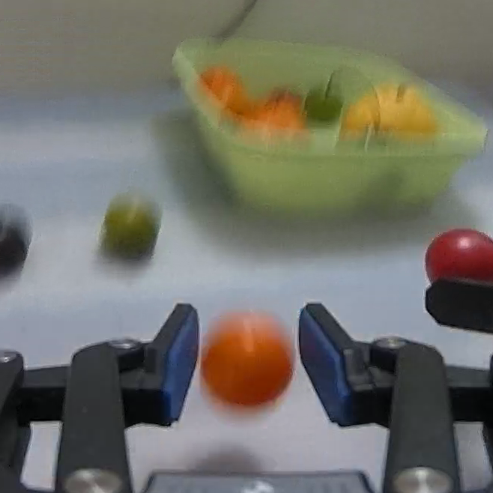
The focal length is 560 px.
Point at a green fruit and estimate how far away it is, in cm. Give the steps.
Location: (132, 219)
Opposite edges: (102, 223), (158, 230)
Size in the image = sqrt((158 - 102)^2 + (230 - 223)^2) = 56 px
True size: about 2.5 cm
Distance from the camera = focal length * true size / size in the image = 560 * 2.5 / 56 = 25.0 cm
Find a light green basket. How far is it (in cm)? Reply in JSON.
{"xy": [320, 171], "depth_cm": 28.0}
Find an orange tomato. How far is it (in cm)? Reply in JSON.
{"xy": [249, 348], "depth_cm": 14.2}
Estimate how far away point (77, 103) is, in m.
0.396
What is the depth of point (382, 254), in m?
0.289
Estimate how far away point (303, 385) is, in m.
0.205
